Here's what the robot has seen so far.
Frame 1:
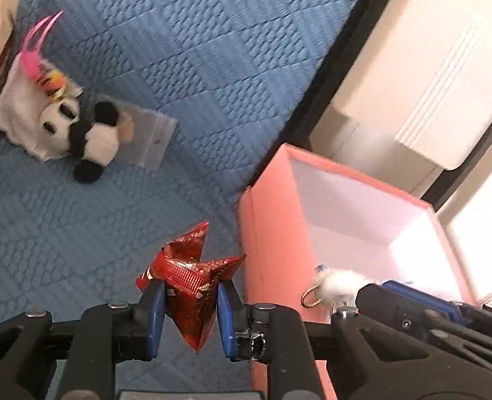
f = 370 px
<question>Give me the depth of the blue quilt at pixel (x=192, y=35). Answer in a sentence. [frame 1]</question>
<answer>It's 0.39 m away.</answer>
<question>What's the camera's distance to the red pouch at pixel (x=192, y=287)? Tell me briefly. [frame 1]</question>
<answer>0.15 m or so.</answer>
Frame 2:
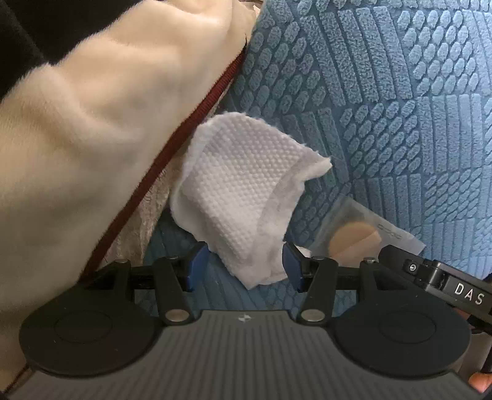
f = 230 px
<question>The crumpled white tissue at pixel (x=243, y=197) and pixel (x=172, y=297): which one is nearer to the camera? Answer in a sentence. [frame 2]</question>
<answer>That would be pixel (x=172, y=297).</answer>
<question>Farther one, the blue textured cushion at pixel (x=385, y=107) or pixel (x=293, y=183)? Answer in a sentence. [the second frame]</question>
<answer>Pixel (x=293, y=183) is further away.</answer>
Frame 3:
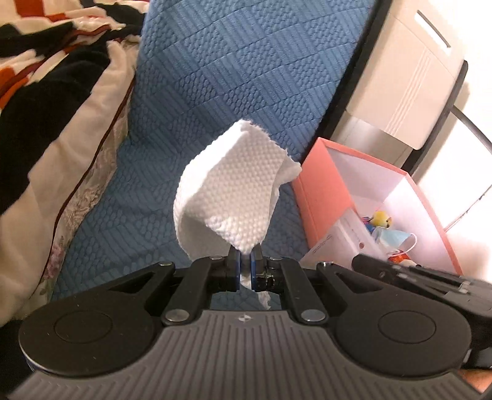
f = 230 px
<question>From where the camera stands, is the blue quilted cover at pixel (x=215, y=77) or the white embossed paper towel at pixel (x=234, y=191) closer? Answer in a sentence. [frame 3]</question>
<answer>That would be the white embossed paper towel.</answer>
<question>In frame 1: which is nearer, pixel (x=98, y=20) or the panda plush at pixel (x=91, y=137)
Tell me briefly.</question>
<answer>Should be pixel (x=98, y=20).</answer>
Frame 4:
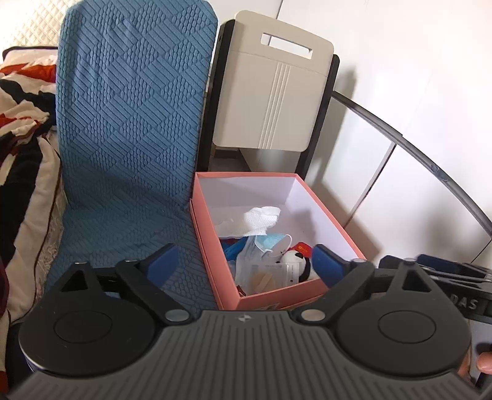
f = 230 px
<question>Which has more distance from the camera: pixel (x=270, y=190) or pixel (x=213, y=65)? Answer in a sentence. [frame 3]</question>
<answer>Pixel (x=213, y=65), it's more distant.</answer>
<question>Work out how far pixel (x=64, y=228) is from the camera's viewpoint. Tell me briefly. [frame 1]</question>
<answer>About 0.37 m from the camera.</answer>
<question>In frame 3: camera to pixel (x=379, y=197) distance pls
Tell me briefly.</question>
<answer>About 0.55 m from the camera.</answer>
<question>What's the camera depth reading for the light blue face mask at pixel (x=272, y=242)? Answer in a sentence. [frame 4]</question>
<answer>The depth is 0.47 m.</answer>
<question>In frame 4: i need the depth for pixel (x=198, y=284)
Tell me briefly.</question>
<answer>Around 0.45 m.</answer>
